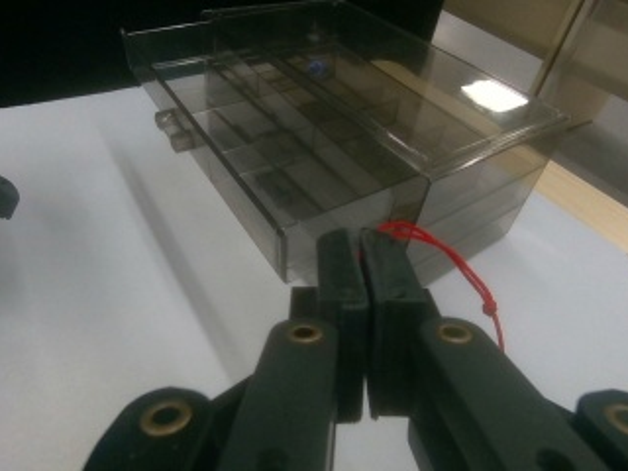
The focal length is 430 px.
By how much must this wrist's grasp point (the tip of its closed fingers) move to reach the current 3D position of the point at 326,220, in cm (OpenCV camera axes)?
(-0.4, -1.3, 7.1)

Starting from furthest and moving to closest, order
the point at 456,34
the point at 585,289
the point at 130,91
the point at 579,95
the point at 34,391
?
the point at 456,34
the point at 579,95
the point at 130,91
the point at 585,289
the point at 34,391

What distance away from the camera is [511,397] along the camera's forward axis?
0.182ft

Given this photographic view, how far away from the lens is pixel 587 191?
418mm

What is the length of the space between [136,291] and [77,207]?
0.09 m

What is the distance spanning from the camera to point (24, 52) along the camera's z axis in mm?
716

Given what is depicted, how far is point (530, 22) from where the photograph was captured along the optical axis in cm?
145.7

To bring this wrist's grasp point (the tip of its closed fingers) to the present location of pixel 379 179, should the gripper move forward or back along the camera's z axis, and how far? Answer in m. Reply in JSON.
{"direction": "forward", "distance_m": 0.105}

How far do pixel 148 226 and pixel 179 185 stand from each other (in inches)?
1.93

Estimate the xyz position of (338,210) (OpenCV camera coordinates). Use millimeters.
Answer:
(11, -11, 185)

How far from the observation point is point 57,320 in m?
0.24

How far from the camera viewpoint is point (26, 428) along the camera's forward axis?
0.20 m

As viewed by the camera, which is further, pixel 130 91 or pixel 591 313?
pixel 130 91

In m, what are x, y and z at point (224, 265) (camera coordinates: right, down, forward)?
(-0.059, 0.020, 0.284)

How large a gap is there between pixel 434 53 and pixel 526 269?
0.17m

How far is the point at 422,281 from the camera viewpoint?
0.28 m

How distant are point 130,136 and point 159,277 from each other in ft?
0.54

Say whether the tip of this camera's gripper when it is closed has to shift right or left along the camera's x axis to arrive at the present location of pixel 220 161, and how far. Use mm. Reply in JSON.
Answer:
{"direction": "left", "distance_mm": 54}

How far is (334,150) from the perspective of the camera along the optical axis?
24.2 centimetres

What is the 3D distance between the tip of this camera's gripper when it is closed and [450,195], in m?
0.12

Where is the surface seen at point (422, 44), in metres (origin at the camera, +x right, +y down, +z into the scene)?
(0.081, -0.142, 0.314)

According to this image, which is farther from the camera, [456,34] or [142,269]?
[456,34]

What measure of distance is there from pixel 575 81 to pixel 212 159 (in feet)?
5.79

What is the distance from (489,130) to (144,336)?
0.825ft

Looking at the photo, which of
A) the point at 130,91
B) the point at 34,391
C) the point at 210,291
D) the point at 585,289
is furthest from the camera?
the point at 130,91

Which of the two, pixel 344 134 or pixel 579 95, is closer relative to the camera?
pixel 344 134

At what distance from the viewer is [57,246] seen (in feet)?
0.93
